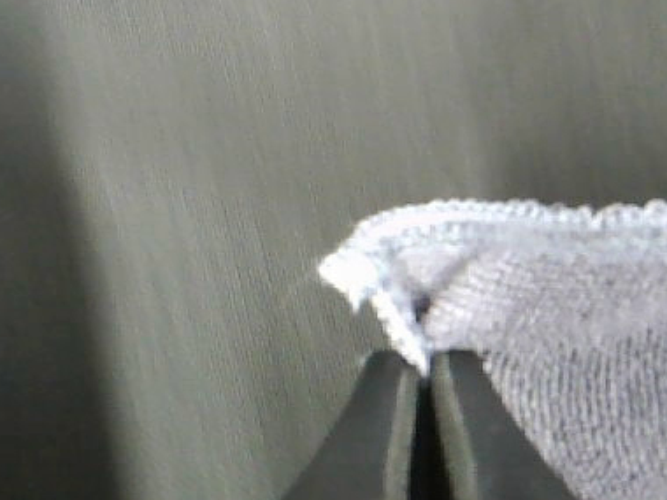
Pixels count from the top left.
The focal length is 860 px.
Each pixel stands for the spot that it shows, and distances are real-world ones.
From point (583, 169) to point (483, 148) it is 26 millimetres.
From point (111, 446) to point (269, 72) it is 106 millimetres.
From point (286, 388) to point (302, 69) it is 88 millimetres.
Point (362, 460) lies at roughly 89 millimetres from the camera.
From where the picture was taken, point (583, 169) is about 212 millimetres away.
